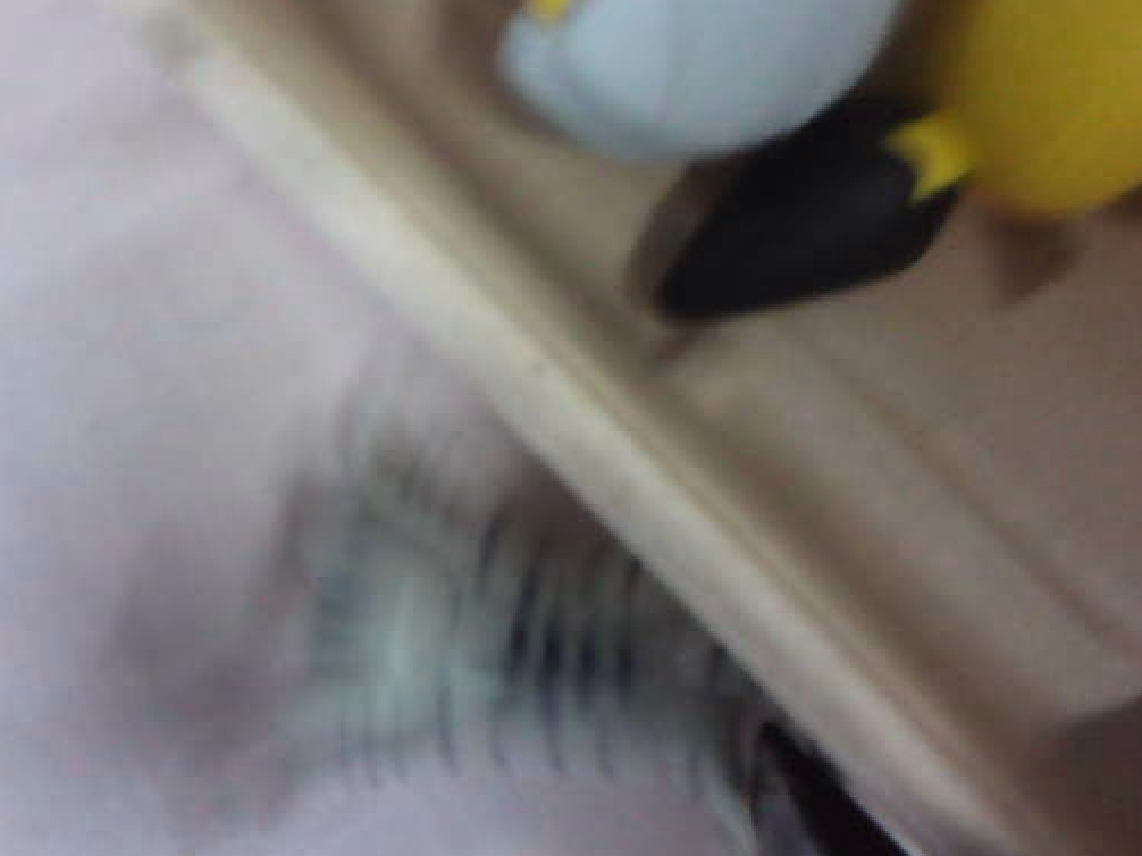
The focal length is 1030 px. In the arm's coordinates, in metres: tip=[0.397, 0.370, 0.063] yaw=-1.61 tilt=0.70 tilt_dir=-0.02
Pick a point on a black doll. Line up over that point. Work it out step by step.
Black doll: pixel (813, 230)
Going straight down, the gripper lands at: (389, 695)
Offset right in the image ≈ 0.043 m
Offset up in the image ≈ 0.050 m
Image right, in the arm's axes = (cos(yaw), sin(yaw)) = (cos(-1.61), sin(-1.61)) = (-0.039, -0.999)
Image up, in the arm's axes = (-sin(yaw), cos(yaw)) = (0.999, -0.039)
Move = offset right × image right + offset up × image up = 0.043 × (-0.039, -0.999) + 0.050 × (0.999, -0.039) = (0.048, -0.045) m
Target = tip + move = (0.397, 0.370) + (0.048, -0.045) = (0.445, 0.325) m
Length of the move = √(0.048² + (-0.045)²) = 0.066 m
Lined up before moving (within 0.02 m)? 0.066 ≥ 0.02, so no
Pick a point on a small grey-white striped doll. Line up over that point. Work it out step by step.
Small grey-white striped doll: pixel (473, 648)
Going straight down, the gripper lands at: (389, 695)
Offset right in the image ≈ 0.009 m
Offset up in the image ≈ 0.005 m
Image right, in the arm's axes = (cos(yaw), sin(yaw)) = (cos(-1.61), sin(-1.61)) = (-0.039, -0.999)
Image up, in the arm's axes = (-sin(yaw), cos(yaw)) = (0.999, -0.039)
Move = offset right × image right + offset up × image up = 0.009 × (-0.039, -0.999) + 0.005 × (0.999, -0.039) = (0.005, -0.009) m
Target = tip + move = (0.397, 0.370) + (0.005, -0.009) = (0.402, 0.361) m
Length of the move = √(0.005² + (-0.009)²) = 0.010 m
Lined up before moving (within 0.02 m)? 0.010 < 0.02, so yes
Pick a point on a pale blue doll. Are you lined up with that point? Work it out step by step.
Pale blue doll: pixel (723, 1)
Going straight down, the gripper lands at: (389, 695)
Offset right in the image ≈ 0.030 m
Offset up in the image ≈ 0.064 m
Image right, in the arm's axes = (cos(yaw), sin(yaw)) = (cos(-1.61), sin(-1.61)) = (-0.039, -0.999)
Image up, in the arm's axes = (-sin(yaw), cos(yaw)) = (0.999, -0.039)
Move = offset right × image right + offset up × image up = 0.030 × (-0.039, -0.999) + 0.064 × (0.999, -0.039) = (0.063, -0.032) m
Target = tip + move = (0.397, 0.370) + (0.063, -0.032) = (0.460, 0.338) m
Length of the move = √(0.063² + (-0.032)²) = 0.071 m
Lined up (within 0.02 m)? 0.071 ≥ 0.02, so no
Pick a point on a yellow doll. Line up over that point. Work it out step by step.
Yellow doll: pixel (1063, 48)
Going straight down, the gripper lands at: (389, 695)
Offset right in the image ≈ 0.060 m
Offset up in the image ≈ 0.062 m
Image right, in the arm's axes = (cos(yaw), sin(yaw)) = (cos(-1.61), sin(-1.61)) = (-0.039, -0.999)
Image up, in the arm's axes = (-sin(yaw), cos(yaw)) = (0.999, -0.039)
Move = offset right × image right + offset up × image up = 0.060 × (-0.039, -0.999) + 0.062 × (0.999, -0.039) = (0.060, -0.062) m
Target = tip + move = (0.397, 0.370) + (0.060, -0.062) = (0.457, 0.308) m
Length of the move = √(0.060² + (-0.062)²) = 0.086 m
Lined up before moving (within 0.02 m)? 0.086 ≥ 0.02, so no
